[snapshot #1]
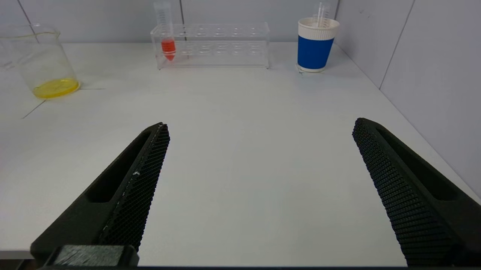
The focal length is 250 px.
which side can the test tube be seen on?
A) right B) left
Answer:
B)
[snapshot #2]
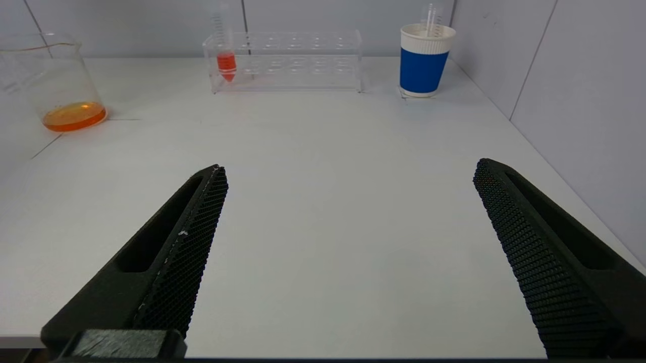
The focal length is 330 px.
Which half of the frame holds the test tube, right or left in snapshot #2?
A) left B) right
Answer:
A)
